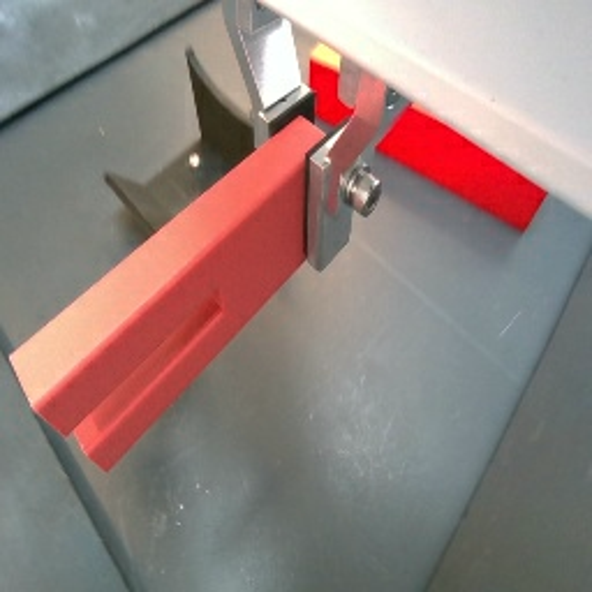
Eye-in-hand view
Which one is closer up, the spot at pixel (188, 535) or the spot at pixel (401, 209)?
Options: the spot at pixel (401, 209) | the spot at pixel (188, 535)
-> the spot at pixel (188, 535)
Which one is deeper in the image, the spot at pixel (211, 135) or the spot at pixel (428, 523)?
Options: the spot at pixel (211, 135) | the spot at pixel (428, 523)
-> the spot at pixel (211, 135)
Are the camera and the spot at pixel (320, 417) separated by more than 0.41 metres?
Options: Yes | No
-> No
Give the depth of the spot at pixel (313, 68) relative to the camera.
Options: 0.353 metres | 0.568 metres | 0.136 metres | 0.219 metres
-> 0.353 metres
